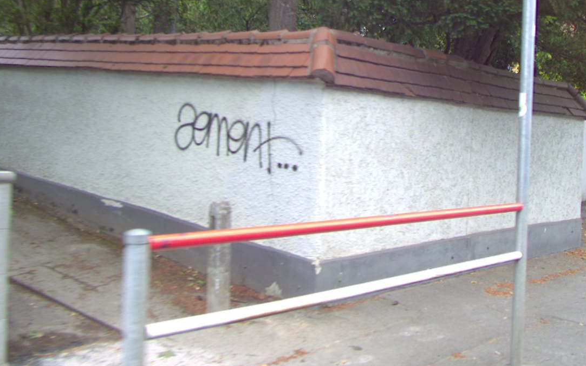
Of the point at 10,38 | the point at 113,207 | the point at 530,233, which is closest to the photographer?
the point at 113,207

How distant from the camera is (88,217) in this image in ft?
21.4

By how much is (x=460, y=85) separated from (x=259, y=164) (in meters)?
2.32

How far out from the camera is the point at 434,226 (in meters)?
5.43

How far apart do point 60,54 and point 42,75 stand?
595 mm

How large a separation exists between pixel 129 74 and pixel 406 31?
3023mm

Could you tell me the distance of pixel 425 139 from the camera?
206 inches

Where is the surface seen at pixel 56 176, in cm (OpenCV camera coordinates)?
(-303, -8, 700)

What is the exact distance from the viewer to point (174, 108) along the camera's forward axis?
5461 millimetres

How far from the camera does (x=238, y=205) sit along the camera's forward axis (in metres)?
4.98

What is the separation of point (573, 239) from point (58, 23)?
7.74 m

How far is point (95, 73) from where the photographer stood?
20.8 feet

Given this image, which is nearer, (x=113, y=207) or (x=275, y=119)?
(x=275, y=119)

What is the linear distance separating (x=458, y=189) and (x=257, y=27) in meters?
2.63

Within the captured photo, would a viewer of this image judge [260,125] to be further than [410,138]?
No

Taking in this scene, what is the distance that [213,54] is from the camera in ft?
16.6

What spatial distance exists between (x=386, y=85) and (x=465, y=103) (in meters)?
1.34

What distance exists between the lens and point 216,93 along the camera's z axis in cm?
506

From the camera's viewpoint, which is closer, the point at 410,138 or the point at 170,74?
the point at 410,138

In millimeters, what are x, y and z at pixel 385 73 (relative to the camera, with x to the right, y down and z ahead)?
(826, -941, 4736)

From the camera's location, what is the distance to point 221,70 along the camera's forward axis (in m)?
4.86

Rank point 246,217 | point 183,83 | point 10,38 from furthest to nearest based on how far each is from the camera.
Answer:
point 10,38, point 183,83, point 246,217

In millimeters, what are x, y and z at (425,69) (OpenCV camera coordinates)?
(1316, -1087, 5234)
